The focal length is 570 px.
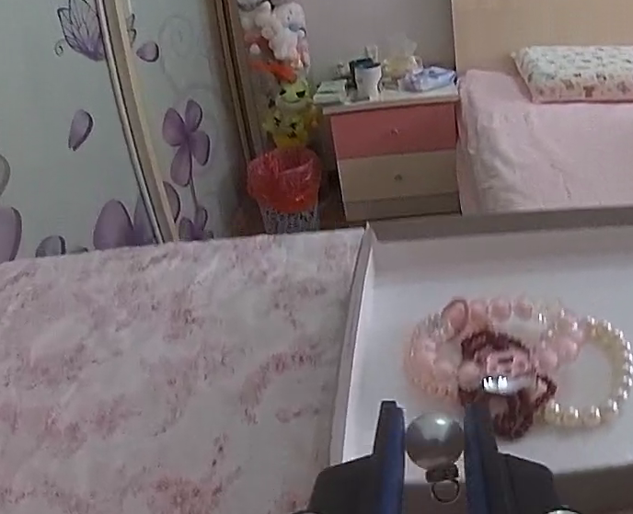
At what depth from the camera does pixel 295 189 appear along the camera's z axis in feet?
6.523

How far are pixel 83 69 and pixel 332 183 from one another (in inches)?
45.10

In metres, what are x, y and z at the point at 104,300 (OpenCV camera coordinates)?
(-0.168, 0.032, 0.422)

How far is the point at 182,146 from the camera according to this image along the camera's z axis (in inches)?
70.98

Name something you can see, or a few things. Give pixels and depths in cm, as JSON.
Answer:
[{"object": "small silver bead pendant", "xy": [434, 442], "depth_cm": 11.5}]

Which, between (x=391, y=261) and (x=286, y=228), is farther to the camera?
(x=286, y=228)

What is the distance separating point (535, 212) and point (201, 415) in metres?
0.243

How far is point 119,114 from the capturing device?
1.459m

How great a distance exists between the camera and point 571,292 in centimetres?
31.7

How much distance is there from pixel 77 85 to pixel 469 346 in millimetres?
1296

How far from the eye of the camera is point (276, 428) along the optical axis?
0.273 metres

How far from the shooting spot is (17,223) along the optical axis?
1058mm

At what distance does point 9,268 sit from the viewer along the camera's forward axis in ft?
1.720

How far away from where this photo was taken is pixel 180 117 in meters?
1.798

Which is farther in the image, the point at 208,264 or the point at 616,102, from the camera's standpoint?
the point at 616,102

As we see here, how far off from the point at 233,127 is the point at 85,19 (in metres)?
1.028

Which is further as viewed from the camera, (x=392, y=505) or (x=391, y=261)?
(x=391, y=261)

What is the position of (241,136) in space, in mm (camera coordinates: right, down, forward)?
(-327, -505, 2348)
